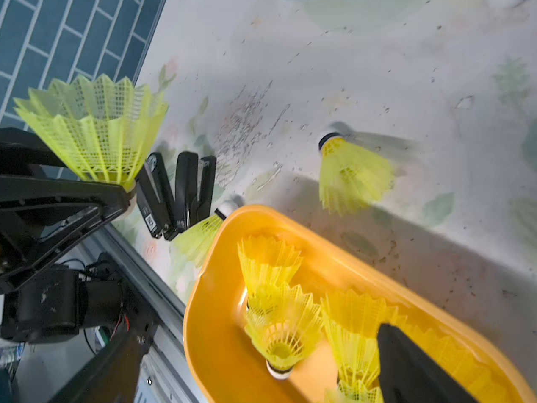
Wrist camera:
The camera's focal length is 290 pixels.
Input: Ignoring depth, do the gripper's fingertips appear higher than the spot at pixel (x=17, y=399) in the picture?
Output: yes
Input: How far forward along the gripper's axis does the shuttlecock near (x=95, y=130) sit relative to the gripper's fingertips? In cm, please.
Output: 7 cm
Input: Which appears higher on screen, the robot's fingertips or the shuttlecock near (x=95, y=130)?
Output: the shuttlecock near (x=95, y=130)
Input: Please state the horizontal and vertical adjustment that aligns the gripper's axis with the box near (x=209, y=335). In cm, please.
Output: left 4 cm and down 18 cm
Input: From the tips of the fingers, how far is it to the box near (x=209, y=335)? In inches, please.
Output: 9 in
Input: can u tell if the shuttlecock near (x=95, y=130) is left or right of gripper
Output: left
